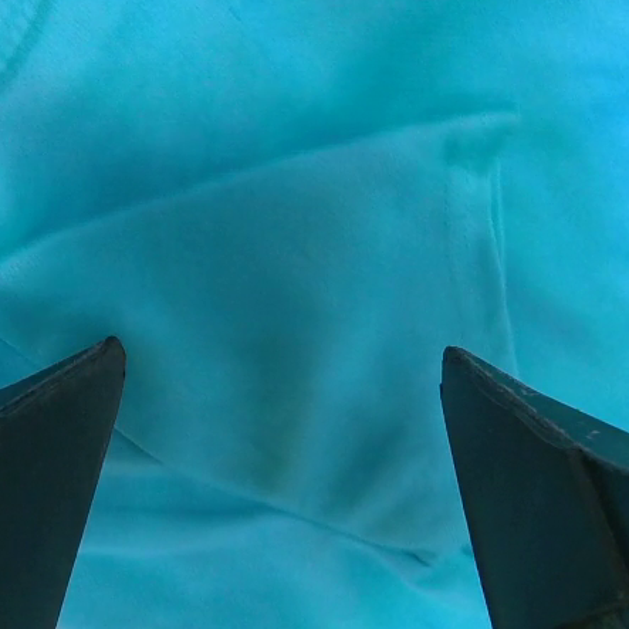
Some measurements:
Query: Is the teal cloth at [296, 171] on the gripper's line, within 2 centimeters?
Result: no
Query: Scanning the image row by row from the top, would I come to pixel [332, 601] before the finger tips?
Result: no
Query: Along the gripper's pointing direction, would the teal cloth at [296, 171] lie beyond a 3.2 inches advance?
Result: no
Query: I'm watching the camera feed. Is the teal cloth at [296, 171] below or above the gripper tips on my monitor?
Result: above
